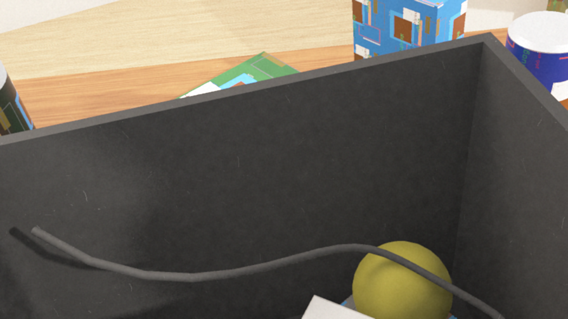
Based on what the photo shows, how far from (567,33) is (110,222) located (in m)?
0.397

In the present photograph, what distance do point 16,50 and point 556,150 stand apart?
9.170 feet

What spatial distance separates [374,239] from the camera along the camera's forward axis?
0.409 m

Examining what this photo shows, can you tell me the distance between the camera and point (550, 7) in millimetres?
1604

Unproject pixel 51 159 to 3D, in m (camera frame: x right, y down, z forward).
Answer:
(-0.124, 0.000, 0.308)

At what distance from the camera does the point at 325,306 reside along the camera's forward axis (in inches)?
12.10

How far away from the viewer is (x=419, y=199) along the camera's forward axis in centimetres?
39.1

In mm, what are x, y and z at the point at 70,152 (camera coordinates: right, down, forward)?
(-114, -4, 308)

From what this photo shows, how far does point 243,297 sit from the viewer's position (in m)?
0.422

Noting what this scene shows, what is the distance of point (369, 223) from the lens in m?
0.397

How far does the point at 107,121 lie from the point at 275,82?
0.297 feet

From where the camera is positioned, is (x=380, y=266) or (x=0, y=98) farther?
(x=0, y=98)

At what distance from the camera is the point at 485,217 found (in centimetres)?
36.6

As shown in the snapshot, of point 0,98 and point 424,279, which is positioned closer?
point 424,279

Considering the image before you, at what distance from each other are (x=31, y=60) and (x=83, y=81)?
6.744 ft

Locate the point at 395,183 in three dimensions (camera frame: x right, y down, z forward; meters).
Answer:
(0.073, 0.016, 0.376)

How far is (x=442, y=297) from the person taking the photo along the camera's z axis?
311 millimetres

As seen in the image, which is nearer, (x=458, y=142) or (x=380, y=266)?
(x=380, y=266)

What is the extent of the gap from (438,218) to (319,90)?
0.153 m

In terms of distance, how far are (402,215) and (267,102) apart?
0.469ft

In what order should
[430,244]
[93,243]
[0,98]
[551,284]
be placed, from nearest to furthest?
[551,284] → [93,243] → [430,244] → [0,98]

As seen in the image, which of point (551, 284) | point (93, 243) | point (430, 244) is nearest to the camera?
point (551, 284)

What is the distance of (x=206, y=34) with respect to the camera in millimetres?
2571
